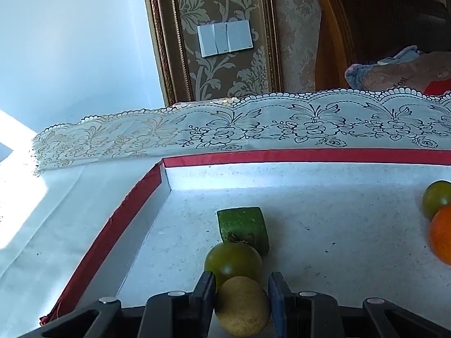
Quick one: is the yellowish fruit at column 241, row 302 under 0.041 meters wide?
yes
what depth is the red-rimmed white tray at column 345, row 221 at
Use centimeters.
Depth: 23 centimeters.
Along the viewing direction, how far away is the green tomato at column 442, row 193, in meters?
I'd estimate 0.19 meters.
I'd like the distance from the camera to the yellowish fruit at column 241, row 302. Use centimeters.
It's about 13 centimeters away.
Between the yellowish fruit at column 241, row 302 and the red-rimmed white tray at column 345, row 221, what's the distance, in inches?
It's about 5 inches.
